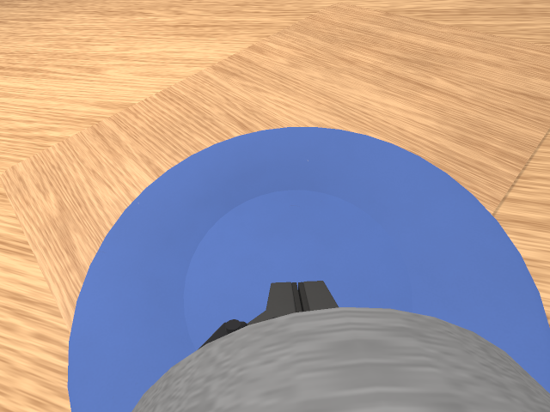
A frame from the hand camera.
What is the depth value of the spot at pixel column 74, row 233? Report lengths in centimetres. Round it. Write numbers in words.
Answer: Seventeen centimetres.
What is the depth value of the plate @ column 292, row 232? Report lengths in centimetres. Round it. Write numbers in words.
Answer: Fifteen centimetres.
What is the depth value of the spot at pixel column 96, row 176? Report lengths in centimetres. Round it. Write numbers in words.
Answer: Twenty centimetres.
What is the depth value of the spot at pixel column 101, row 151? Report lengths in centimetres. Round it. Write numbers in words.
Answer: Twenty-one centimetres.
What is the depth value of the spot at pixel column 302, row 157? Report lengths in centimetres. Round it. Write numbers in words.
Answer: Seventeen centimetres.
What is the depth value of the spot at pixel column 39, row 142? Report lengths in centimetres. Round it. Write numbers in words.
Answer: Twenty-three centimetres.
